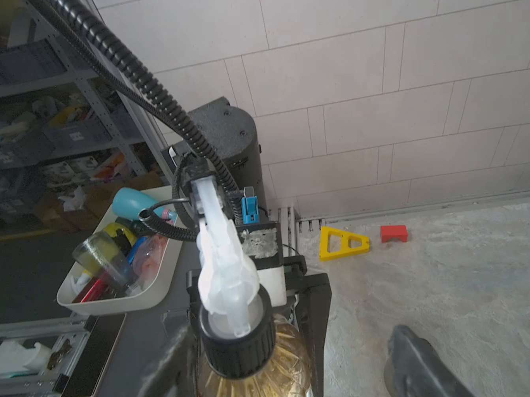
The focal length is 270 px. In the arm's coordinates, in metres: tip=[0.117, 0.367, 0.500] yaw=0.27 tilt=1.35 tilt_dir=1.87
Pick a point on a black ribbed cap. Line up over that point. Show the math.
Black ribbed cap: at (241, 355)
Where the gripper would land: below the image
Error right in the image ≈ -0.020 m
Error up in the image ≈ -0.003 m
Image right, in the arm's axes = (cos(yaw), sin(yaw)) = (cos(0.27), sin(0.27)) = (0.964, 0.267)
Image up, in the arm's axes = (-sin(yaw), cos(yaw)) = (-0.267, 0.964)
Move = error right * image right + error up * image up = -0.020 * (0.964, 0.267) + (-0.003) * (-0.267, 0.964) = (-0.018, -0.008) m
Target = tip + move = (0.117, 0.367) + (-0.018, -0.008) = (0.099, 0.359) m
Distance to move = sqrt((-0.018)^2 + (-0.008)^2) = 0.01970 m
Lined up to begin with (within 0.02 m)? 0.01970 < 0.02, so yes
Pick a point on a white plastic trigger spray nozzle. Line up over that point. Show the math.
White plastic trigger spray nozzle: at (228, 280)
Where the gripper would land: below the image
Error right in the image ≈ -0.022 m
Error up in the image ≈ 0.012 m
Image right, in the arm's axes = (cos(yaw), sin(yaw)) = (cos(0.27), sin(0.27)) = (0.964, 0.267)
Image up, in the arm's axes = (-sin(yaw), cos(yaw)) = (-0.267, 0.964)
Move = error right * image right + error up * image up = -0.022 * (0.964, 0.267) + 0.012 * (-0.267, 0.964) = (-0.024, 0.006) m
Target = tip + move = (0.117, 0.367) + (-0.024, 0.006) = (0.093, 0.373) m
Distance to move = sqrt((-0.024)^2 + 0.006^2) = 0.025 m
Lined up to begin with (within 0.02 m)? 0.025 >= 0.02, so no
